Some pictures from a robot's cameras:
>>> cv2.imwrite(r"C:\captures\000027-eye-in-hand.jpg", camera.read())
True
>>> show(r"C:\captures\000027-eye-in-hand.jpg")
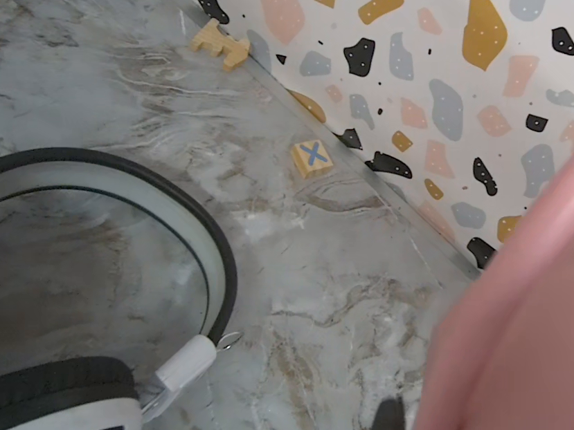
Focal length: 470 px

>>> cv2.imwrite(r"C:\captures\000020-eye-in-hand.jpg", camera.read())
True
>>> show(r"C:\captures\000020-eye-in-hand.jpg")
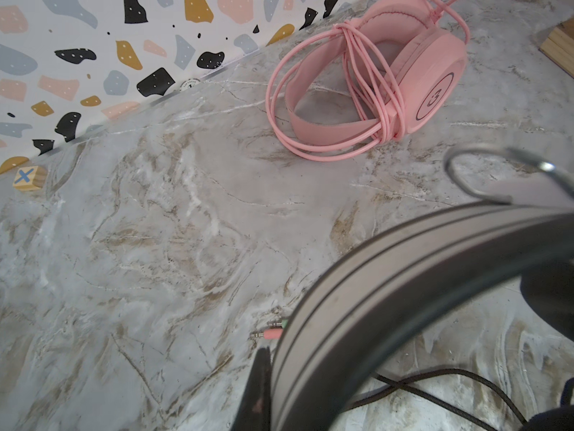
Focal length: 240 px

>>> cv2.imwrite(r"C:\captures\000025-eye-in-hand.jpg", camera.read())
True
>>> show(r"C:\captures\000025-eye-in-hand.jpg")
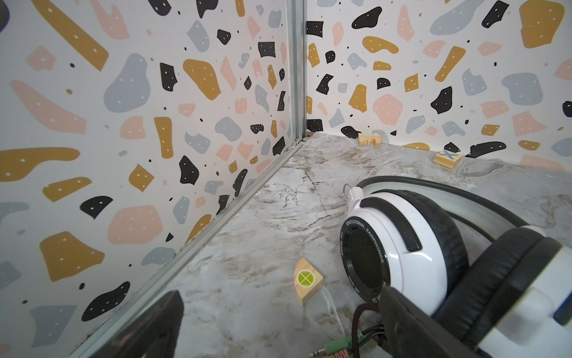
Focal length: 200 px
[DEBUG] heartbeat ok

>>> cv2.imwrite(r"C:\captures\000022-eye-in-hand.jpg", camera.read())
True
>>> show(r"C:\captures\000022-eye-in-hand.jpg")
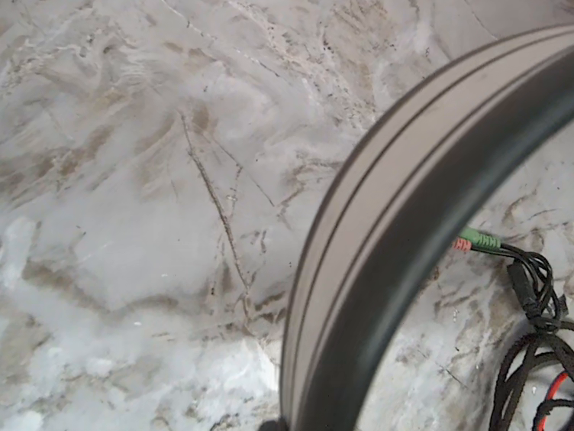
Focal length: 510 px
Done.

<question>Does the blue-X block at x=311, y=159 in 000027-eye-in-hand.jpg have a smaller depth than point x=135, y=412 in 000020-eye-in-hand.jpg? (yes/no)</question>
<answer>no</answer>
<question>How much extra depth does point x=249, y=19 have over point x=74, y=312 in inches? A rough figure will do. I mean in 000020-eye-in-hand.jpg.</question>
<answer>6 inches</answer>
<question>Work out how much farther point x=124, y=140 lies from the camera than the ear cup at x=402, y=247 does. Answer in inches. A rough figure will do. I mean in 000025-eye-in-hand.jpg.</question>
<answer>4 inches</answer>
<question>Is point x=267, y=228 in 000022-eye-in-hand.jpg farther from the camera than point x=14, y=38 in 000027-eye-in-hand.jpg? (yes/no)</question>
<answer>no</answer>
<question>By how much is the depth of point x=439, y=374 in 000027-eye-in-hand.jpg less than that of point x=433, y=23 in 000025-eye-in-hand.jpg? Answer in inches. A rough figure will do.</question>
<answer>11 inches</answer>
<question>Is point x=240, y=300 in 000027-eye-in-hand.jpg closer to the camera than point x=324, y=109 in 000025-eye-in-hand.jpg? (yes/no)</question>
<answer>yes</answer>
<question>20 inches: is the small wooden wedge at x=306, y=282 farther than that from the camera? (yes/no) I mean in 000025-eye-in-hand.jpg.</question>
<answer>no</answer>
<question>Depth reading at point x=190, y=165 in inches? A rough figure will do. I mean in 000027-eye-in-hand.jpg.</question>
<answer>17 inches</answer>
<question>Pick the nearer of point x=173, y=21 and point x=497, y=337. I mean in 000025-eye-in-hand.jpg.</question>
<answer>point x=497, y=337</answer>
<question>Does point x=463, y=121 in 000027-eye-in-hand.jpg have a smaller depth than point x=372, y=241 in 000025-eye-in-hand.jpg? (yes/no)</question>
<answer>no</answer>
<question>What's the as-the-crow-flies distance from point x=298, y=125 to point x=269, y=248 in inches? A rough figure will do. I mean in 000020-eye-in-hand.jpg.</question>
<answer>6 inches</answer>
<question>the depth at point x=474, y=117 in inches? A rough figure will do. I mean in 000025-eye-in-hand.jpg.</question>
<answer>14 inches</answer>
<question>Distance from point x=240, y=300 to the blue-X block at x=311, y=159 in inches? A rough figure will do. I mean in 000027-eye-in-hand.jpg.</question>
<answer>5 inches</answer>
